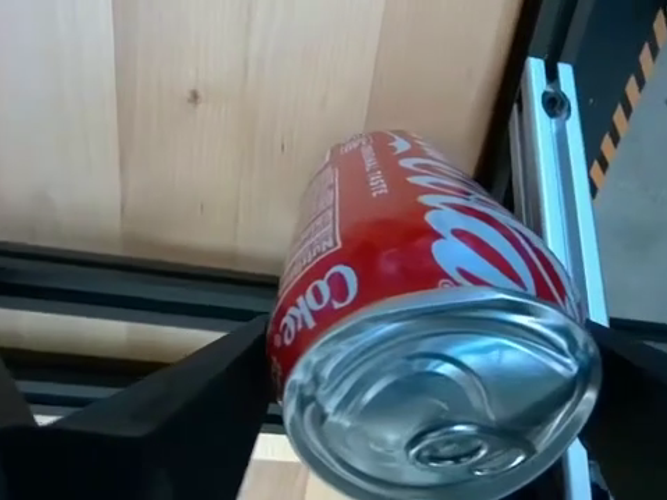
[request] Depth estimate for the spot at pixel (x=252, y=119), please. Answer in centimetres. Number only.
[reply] 18.2
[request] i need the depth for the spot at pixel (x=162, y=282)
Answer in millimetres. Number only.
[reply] 195
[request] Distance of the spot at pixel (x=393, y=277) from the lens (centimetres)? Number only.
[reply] 7.7
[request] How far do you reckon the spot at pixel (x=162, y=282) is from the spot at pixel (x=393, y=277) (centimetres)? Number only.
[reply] 14.4
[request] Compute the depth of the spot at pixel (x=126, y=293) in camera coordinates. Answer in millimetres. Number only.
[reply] 194
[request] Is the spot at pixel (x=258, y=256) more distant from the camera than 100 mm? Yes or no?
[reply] Yes.
